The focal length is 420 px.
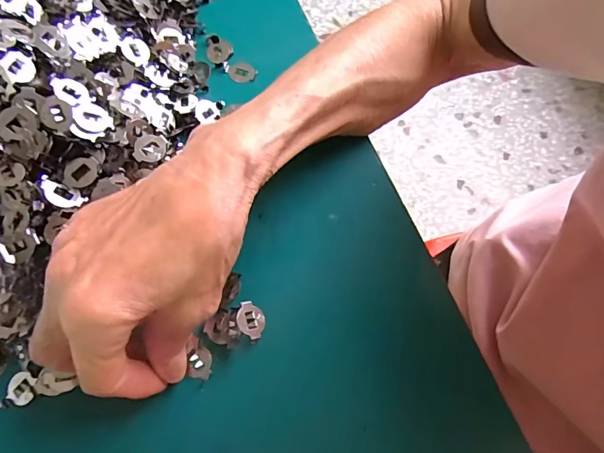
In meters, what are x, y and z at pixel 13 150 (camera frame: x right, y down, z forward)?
(-0.154, -0.041, 0.225)

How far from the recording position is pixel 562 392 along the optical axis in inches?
11.57

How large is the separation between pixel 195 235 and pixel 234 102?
147mm

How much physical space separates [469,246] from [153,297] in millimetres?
317

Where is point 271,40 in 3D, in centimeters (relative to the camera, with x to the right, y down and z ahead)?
(-2.2, -13.4, 30.2)

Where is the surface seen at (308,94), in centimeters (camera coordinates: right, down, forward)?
(0.3, -6.6, 21.1)

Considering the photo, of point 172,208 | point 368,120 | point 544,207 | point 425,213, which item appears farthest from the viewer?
point 425,213

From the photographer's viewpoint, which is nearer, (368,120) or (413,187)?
(368,120)

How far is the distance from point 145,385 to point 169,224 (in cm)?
8.9

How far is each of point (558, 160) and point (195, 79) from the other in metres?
1.095

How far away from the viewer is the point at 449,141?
1126 mm

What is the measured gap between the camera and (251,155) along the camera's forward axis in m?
0.182

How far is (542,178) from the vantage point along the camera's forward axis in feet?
3.516

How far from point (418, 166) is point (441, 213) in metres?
0.140

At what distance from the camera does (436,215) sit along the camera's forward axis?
3.421ft

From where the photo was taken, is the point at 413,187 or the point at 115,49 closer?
the point at 115,49

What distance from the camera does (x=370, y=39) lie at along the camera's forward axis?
244 mm

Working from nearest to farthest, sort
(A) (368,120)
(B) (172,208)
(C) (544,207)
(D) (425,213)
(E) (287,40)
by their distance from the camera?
(B) (172,208)
(A) (368,120)
(E) (287,40)
(C) (544,207)
(D) (425,213)

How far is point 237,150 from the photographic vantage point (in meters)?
0.180

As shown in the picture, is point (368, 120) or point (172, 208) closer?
point (172, 208)

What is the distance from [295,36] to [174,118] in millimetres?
106

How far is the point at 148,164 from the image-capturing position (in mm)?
244

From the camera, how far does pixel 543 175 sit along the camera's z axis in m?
1.075
